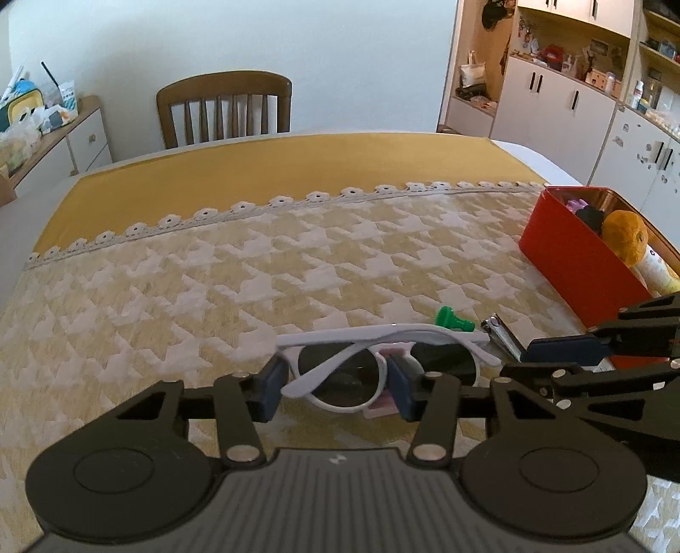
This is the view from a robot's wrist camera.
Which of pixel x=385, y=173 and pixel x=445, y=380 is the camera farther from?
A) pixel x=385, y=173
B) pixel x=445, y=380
A
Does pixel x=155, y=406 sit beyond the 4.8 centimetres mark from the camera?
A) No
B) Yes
B
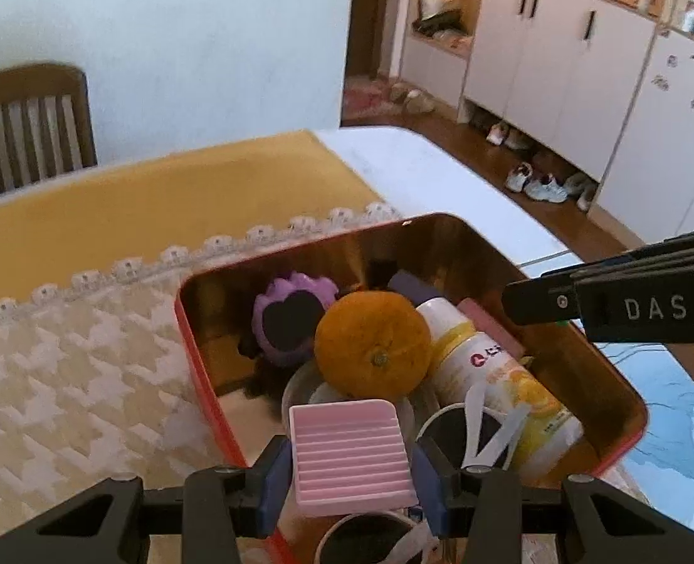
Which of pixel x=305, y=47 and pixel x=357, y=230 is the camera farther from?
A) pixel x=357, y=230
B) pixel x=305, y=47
B
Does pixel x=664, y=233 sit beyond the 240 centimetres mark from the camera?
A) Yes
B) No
B
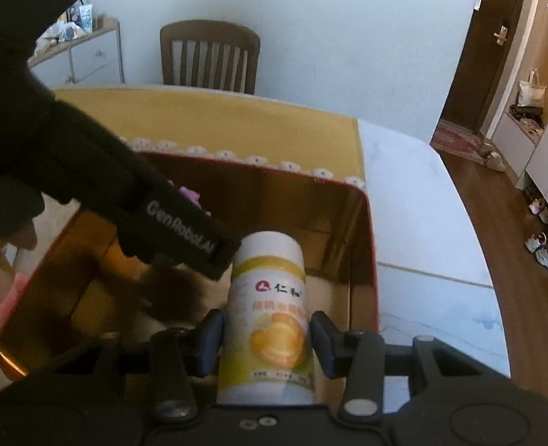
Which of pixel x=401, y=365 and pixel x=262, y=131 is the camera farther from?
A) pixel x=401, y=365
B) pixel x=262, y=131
B
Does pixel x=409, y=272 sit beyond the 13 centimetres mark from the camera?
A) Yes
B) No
A
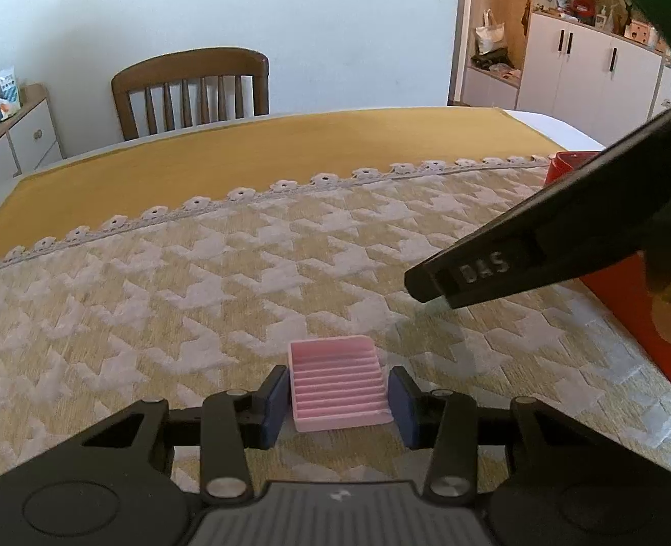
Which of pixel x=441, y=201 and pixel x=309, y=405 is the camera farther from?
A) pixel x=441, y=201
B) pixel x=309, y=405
A
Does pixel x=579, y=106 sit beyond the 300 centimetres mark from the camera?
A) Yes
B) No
B
